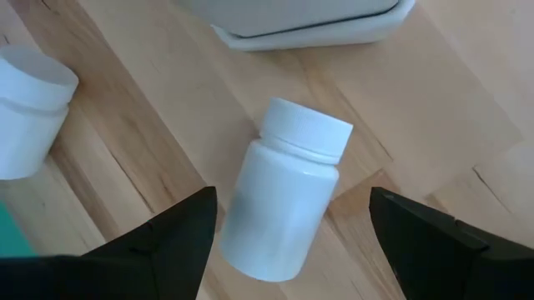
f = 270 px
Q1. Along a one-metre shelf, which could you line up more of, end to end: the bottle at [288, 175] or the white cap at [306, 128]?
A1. the white cap

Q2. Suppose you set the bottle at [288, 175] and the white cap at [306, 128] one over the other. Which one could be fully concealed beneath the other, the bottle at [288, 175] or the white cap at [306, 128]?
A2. the white cap

